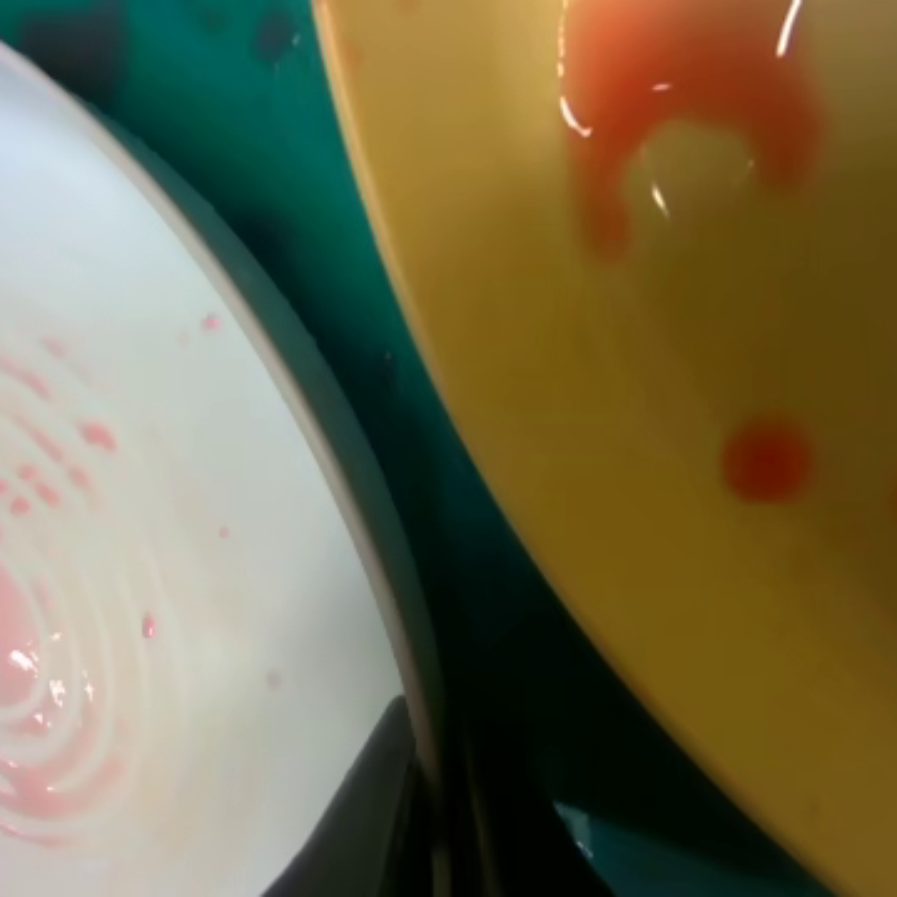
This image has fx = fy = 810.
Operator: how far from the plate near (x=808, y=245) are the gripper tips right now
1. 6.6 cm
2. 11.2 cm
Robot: 1
